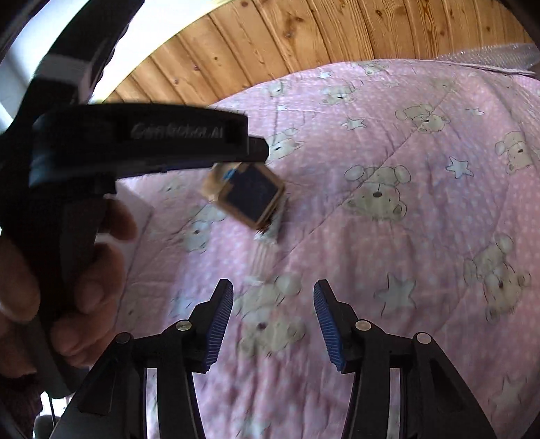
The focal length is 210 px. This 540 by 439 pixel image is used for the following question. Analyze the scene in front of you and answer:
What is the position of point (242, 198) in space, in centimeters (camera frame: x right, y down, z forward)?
(-2.0, -1.5, 15.3)

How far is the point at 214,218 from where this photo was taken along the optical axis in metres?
0.216

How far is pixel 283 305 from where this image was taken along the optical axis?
13.8 cm

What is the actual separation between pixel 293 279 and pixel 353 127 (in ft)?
0.567

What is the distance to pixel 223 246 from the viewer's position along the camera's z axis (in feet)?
0.623

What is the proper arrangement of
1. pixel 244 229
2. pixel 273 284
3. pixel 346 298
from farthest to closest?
pixel 244 229 > pixel 273 284 > pixel 346 298

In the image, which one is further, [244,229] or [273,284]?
[244,229]

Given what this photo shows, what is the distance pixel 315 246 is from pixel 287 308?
0.049m

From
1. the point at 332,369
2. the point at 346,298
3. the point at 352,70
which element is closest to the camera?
the point at 332,369

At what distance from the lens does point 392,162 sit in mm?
164

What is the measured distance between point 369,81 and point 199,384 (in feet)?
1.375

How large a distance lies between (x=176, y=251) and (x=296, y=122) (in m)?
0.212

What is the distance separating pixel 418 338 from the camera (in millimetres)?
60

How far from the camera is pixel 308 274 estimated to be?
0.143 m

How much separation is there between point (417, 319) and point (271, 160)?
0.202m

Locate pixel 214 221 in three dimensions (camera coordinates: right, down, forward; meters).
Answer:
(-0.057, 0.002, 0.213)

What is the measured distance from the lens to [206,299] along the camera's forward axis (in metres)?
0.166

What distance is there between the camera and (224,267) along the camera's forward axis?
0.177 m

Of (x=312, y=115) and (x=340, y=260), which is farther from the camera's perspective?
(x=312, y=115)

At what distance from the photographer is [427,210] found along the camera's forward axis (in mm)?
128

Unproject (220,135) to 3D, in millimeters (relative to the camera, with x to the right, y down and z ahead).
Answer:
(-18, -31, 74)

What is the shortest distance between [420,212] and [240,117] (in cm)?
13.7

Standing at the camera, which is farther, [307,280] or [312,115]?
[312,115]
